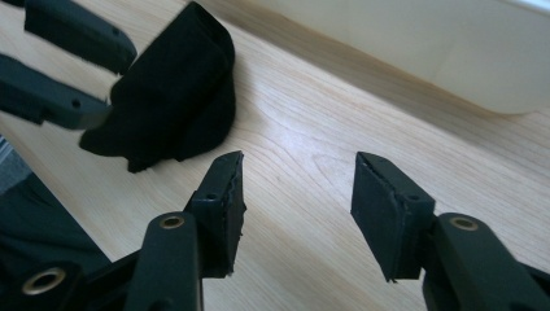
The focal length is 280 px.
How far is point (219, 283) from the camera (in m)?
0.17
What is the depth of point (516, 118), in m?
0.16
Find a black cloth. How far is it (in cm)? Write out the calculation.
Location: (170, 119)
Edges: (128, 158), (231, 42)
Apparent size = √((231 − 128)² + (158 − 42)²) = 155 px
Physical size ≈ 10.8 cm
Depth = focal length × physical size ÷ apparent size = 280 × 10.8 ÷ 155 = 19.5 cm
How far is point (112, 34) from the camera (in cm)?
12.4
